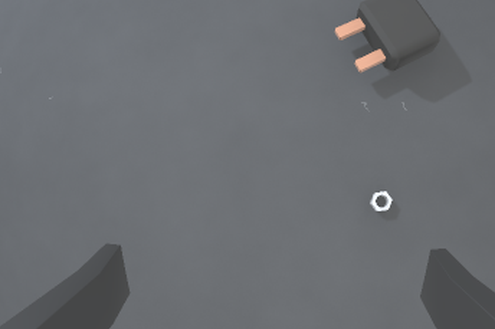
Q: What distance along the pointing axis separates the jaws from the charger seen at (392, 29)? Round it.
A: 4 in.
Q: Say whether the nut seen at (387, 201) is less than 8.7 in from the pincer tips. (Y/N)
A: Y.
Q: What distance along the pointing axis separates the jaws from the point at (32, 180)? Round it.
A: 4 in.
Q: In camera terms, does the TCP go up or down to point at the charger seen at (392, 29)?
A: Up.
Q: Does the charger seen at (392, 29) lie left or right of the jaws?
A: Right.
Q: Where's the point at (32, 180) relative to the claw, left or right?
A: Left.
